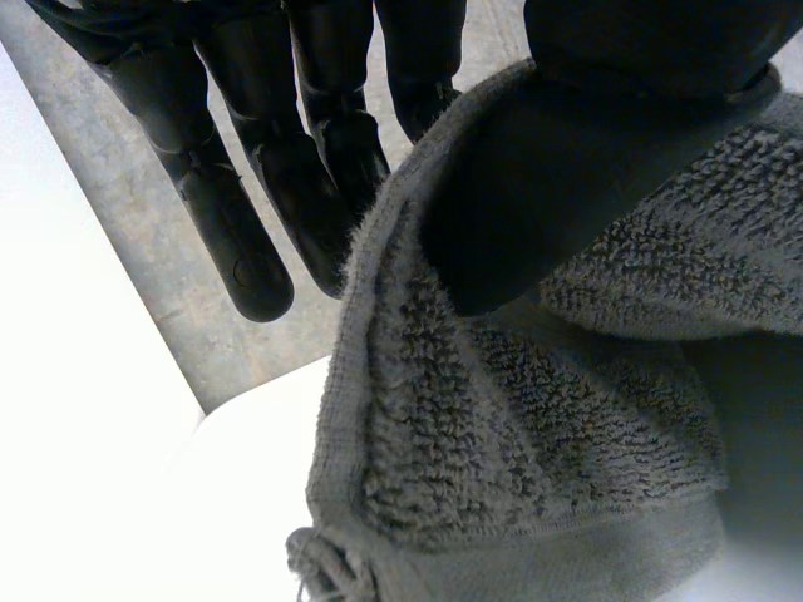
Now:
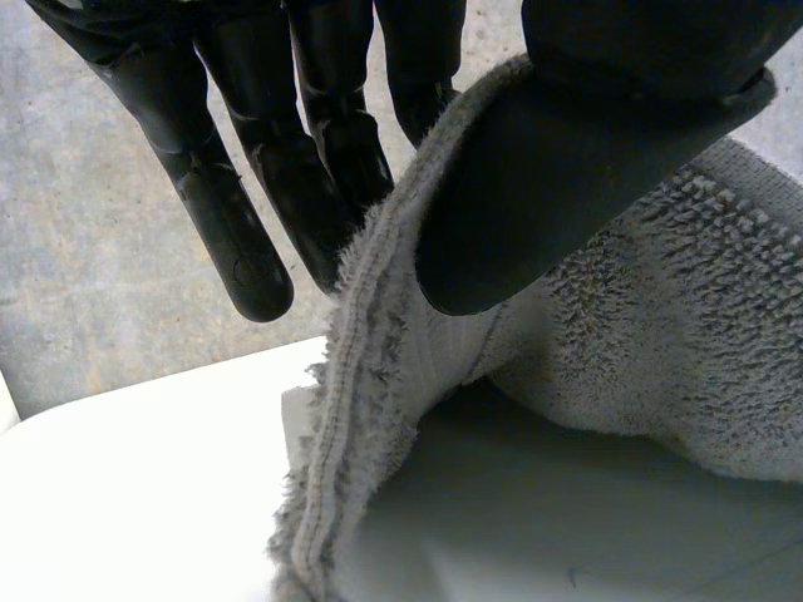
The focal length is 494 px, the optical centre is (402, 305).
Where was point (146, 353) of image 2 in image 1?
[296, 341]
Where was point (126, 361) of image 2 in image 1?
[280, 352]
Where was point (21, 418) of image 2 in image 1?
[206, 412]
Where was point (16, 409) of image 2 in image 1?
[200, 405]
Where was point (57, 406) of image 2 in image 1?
[231, 399]
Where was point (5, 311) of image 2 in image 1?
[175, 321]
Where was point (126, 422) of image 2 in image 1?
[302, 404]
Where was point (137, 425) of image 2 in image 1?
[315, 406]
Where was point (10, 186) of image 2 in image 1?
[160, 209]
